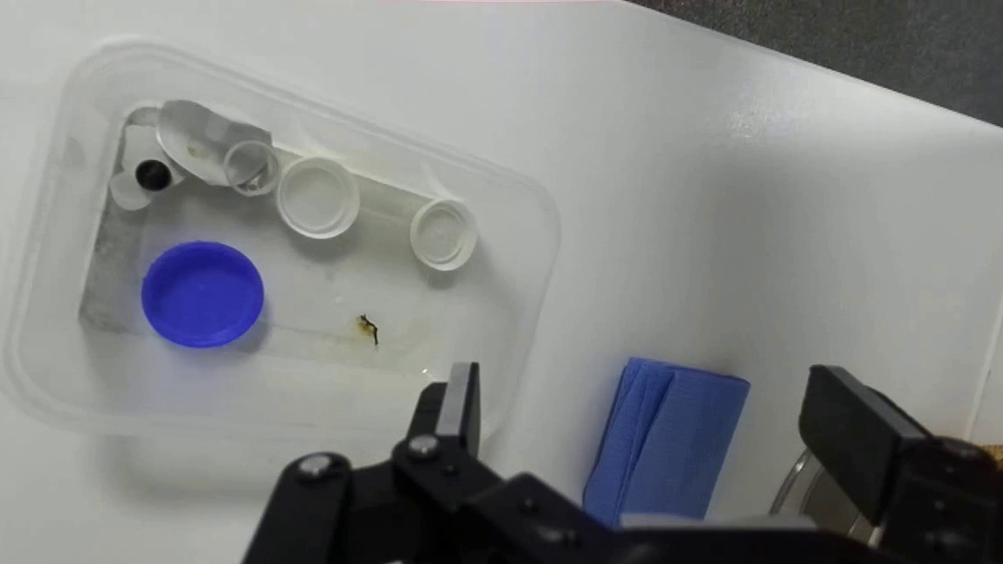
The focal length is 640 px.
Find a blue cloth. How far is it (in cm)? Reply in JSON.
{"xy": [678, 404], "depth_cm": 39.7}
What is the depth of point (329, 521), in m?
0.097
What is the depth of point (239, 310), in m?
0.248
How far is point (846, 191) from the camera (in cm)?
47.3
